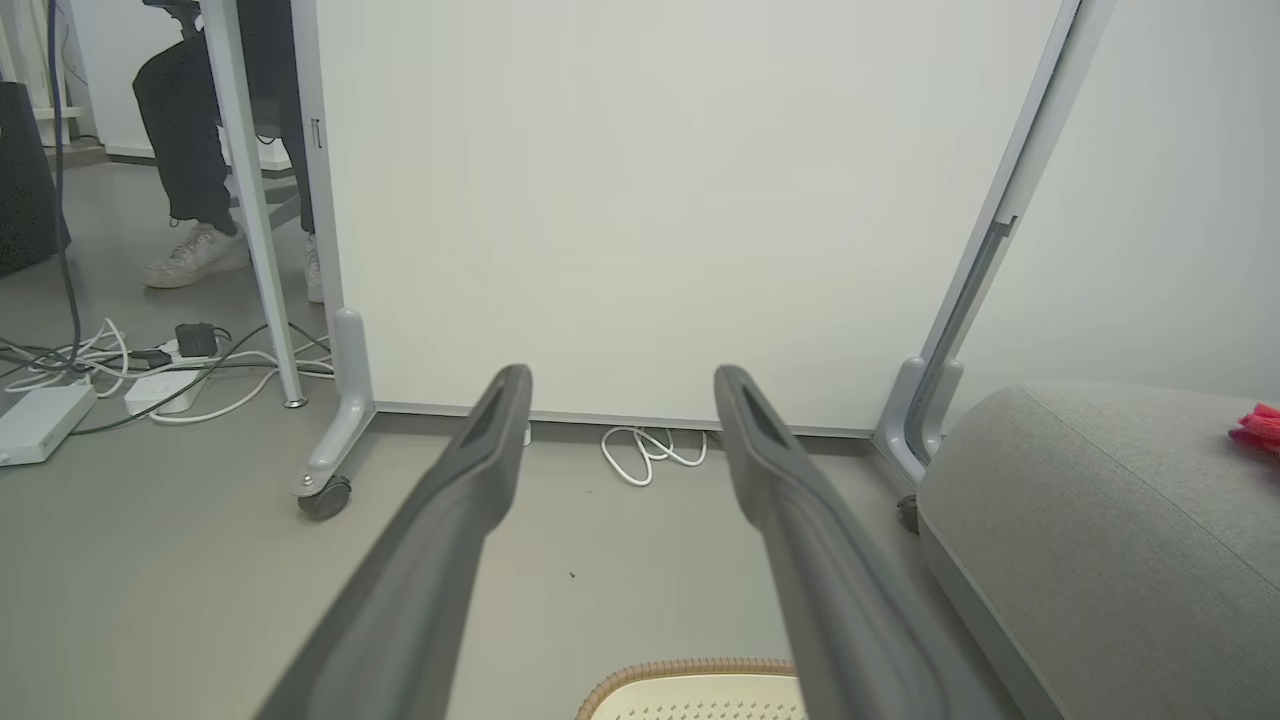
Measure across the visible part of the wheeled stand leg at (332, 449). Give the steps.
True size ≈ 28.1 cm
Edge pixels: (315, 517), (363, 332)
Size in pixels = sqrt((363 - 315)^2 + (517 - 332)^2) = 191 px
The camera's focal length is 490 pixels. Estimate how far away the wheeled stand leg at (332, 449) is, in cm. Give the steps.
Distance from the camera = focal length * true size / size in pixels = 490 * 28.1 / 191 = 72.1 cm
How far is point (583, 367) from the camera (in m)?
0.831
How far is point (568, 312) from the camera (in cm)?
78.4
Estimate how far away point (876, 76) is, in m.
0.661
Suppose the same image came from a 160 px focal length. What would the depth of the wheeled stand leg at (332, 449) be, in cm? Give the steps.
Distance from the camera = focal length * true size / size in pixels = 160 * 28.1 / 191 = 23.5 cm
